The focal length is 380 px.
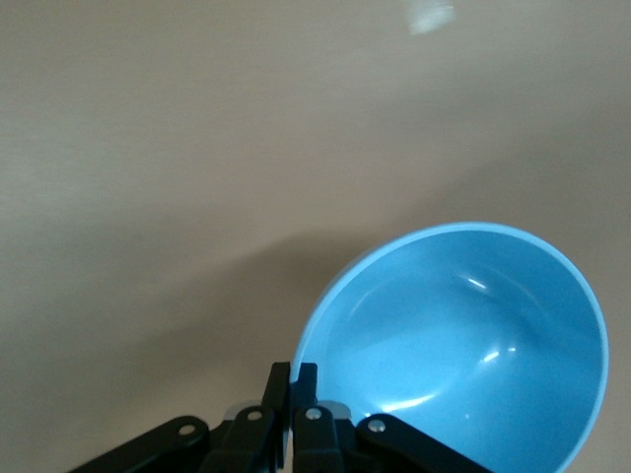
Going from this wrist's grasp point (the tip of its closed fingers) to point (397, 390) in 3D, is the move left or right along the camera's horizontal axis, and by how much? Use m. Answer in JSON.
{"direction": "right", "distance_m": 0.049}

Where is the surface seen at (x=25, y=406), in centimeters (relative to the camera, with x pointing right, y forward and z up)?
(-20.0, 25.9, -11.3)

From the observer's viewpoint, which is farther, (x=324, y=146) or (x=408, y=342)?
(x=324, y=146)

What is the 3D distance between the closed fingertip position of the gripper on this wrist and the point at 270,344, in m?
0.11

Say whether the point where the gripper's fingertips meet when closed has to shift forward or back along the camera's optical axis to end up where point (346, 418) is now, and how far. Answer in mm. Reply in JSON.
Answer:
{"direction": "back", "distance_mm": 40}

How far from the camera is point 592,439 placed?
1.128 ft

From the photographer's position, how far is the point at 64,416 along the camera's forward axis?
264mm

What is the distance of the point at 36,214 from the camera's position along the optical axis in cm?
23.1

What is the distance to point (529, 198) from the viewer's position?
27.8cm

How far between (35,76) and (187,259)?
0.13m

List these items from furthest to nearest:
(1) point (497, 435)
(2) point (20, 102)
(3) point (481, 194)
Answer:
(3) point (481, 194), (2) point (20, 102), (1) point (497, 435)

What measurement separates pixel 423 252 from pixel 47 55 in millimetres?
231

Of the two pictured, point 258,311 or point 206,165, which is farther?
point 258,311

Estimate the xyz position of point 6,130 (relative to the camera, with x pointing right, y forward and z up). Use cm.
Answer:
(-17.9, 21.8, 6.3)

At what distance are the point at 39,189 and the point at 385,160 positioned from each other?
216 mm

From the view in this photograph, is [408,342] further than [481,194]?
No

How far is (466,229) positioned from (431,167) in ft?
0.37

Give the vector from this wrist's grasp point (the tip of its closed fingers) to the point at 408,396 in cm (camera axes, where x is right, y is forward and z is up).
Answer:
(5.4, 2.2, -1.4)

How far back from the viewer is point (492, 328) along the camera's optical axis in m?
0.19

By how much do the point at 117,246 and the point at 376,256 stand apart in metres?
0.17

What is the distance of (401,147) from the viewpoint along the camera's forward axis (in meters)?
0.26

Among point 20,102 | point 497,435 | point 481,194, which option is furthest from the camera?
point 481,194

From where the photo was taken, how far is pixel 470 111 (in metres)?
0.26

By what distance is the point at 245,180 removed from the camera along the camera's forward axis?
0.24 m

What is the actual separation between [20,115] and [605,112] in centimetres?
38.1

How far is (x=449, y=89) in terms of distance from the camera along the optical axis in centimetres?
25.1

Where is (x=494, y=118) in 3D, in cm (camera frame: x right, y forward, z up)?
(12.1, 26.0, 8.4)
